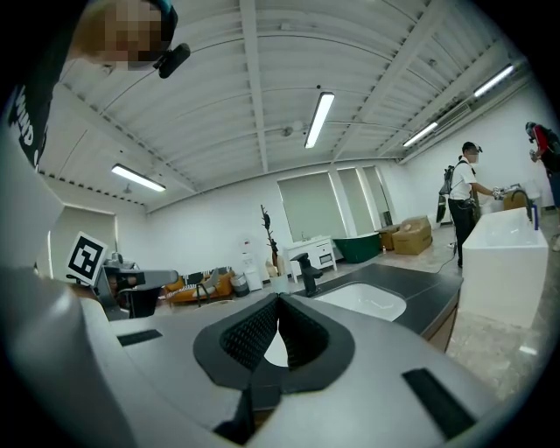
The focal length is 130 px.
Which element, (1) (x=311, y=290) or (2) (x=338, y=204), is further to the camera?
(2) (x=338, y=204)

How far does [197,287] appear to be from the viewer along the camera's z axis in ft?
5.698

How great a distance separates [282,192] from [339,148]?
1.813 m

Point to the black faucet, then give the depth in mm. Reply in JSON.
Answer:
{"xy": [306, 273], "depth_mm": 532}

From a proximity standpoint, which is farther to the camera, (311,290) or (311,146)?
(311,146)

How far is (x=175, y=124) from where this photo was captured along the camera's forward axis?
125.3 centimetres

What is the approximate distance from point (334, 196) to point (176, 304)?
4.868 meters

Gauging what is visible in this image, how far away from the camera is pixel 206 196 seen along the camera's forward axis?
120.92 inches

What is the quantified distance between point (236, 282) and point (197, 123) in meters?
2.833

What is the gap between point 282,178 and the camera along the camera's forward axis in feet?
10.762

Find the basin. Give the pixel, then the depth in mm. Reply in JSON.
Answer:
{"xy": [360, 303], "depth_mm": 423}

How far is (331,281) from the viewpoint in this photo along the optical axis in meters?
0.639

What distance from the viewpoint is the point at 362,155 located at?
3282mm

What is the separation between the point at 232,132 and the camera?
180.7 centimetres

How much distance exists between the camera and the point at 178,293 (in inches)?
87.61

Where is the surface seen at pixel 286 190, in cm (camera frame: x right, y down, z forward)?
(13.6, -90.6, 328.3)

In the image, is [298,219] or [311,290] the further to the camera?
[298,219]

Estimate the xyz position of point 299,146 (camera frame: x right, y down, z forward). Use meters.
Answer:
(0.411, -1.768, 2.662)

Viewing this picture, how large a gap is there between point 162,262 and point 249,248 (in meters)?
2.637
